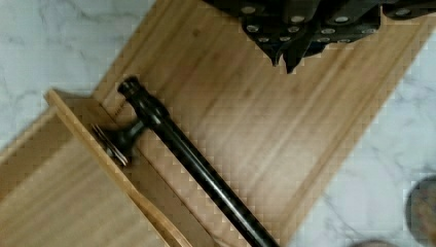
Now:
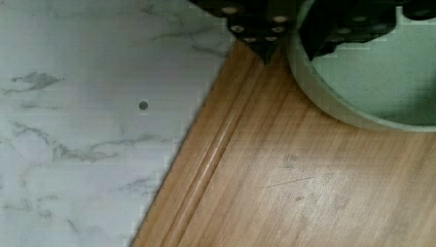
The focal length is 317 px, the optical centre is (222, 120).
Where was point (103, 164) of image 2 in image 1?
[103, 26]
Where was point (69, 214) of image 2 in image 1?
[81, 49]
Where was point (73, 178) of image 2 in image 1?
[86, 31]
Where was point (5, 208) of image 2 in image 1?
[47, 42]
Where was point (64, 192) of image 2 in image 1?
[80, 38]
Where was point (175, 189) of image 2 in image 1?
[138, 40]
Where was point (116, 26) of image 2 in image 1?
out of view
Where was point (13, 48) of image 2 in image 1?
out of view
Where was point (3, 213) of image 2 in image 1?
[45, 44]
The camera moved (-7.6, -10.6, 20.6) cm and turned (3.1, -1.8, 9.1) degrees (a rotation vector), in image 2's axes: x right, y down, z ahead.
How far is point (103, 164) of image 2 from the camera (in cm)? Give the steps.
Same point in image 1: (103, 26)
Lens distortion: small
With the camera's turn undone = (103, 26) rotated by (-3.1, 1.8, -9.1) degrees = (104, 64)
Disparity in y = 64 − 164 = -100 px
Pixels from centre = 64 − 120 = -56 px
Depth = (focal length × move down − pixels from centre × move ahead) / disparity = (317 × (-10.6) − (-56) × 20.6) / (-100) = (-3360.2 − (-1153.6)) / (-100) = -2206.6 / (-100) = 22.1 cm
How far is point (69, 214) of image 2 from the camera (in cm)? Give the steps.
Same point in image 1: (81, 49)
Lens distortion: small
With the camera's turn undone = (81, 49) rotated by (-3.1, 1.8, -9.1) degrees = (86, 89)
Disparity in y = 89 − 214 = -125 px
Pixels from centre = 89 − 120 = -31 px
Depth = (focal length × move down − pixels from centre × move ahead) / disparity = (317 × (-10.6) − (-31) × 20.6) / (-125) = (-3360.2 − (-638.6)) / (-125) = -2721.6 / (-125) = 21.8 cm
